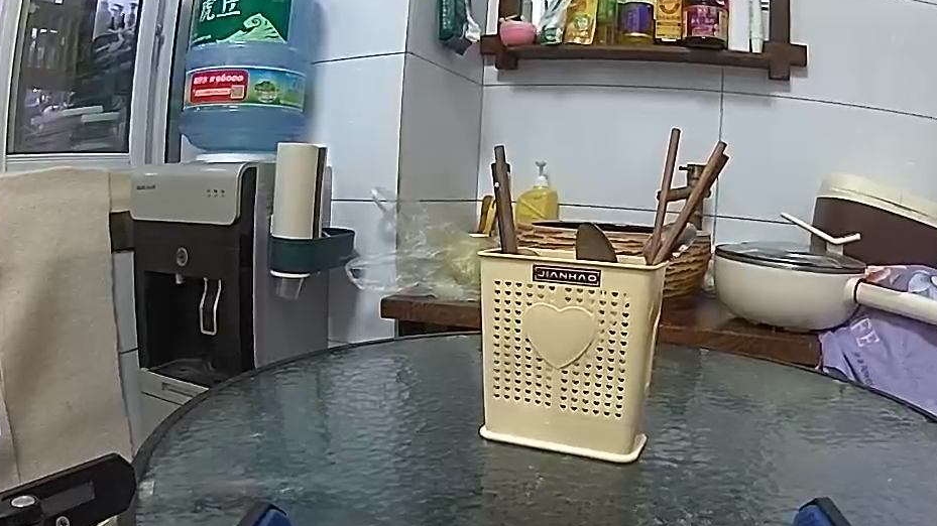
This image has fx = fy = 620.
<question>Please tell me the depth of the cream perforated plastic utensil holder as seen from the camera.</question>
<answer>47 centimetres</answer>
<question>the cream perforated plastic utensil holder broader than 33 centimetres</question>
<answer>no</answer>
